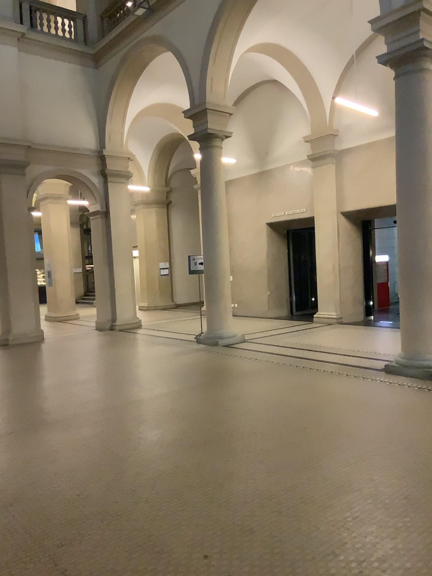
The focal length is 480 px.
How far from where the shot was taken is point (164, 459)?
3865 mm

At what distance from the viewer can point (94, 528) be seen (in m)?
2.89

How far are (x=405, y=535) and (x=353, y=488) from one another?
1.87ft

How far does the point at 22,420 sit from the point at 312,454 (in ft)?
9.66

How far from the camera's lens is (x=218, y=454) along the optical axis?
12.8ft

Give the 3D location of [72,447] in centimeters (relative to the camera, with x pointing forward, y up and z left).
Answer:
(416, -145, 125)

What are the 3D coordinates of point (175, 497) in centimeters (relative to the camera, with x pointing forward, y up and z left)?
(322, -146, 27)

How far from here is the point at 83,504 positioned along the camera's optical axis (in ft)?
10.5

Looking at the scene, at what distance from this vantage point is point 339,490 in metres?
3.21

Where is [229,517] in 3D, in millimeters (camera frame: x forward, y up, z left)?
(2947, -1456, -89)

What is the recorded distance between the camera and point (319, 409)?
4.86 m

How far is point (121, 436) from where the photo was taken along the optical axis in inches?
173

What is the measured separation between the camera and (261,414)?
15.8 feet

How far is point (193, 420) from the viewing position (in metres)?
4.75
